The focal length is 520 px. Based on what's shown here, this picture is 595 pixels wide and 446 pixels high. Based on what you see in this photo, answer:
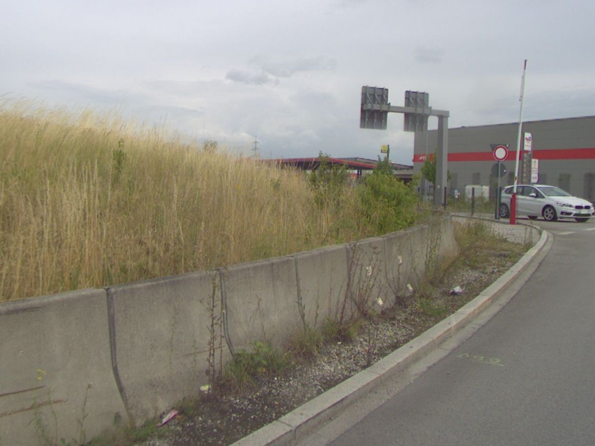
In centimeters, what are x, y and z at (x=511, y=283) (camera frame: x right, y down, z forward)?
(296, 80, 800)

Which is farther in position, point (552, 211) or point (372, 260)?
point (552, 211)

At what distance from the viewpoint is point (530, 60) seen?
2050 centimetres

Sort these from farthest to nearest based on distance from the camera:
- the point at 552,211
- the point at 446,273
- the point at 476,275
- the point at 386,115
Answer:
the point at 386,115
the point at 552,211
the point at 476,275
the point at 446,273

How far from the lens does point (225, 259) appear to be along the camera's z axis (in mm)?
5887

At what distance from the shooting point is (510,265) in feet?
31.4

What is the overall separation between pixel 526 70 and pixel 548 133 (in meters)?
43.0

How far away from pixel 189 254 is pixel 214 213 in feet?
7.47

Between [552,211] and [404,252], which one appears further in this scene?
[552,211]

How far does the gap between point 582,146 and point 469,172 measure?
43.7 ft

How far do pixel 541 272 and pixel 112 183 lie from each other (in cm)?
696

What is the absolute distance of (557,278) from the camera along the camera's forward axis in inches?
339

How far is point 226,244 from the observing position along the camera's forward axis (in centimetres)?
566

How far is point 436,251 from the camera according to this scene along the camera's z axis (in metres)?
7.15

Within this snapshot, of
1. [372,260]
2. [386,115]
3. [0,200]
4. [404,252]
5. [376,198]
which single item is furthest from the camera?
[386,115]

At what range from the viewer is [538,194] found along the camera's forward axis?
24827 mm

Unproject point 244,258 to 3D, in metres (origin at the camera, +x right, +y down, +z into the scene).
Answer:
(-0.66, 0.43, 6.48)

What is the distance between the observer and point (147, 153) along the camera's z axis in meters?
9.10

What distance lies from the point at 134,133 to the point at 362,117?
3054 centimetres

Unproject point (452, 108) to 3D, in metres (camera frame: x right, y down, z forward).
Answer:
(11.67, -8.55, 42.01)

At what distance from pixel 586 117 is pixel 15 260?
61.2 m

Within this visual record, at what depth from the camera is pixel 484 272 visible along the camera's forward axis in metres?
8.73

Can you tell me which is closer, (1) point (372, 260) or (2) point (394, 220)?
(1) point (372, 260)
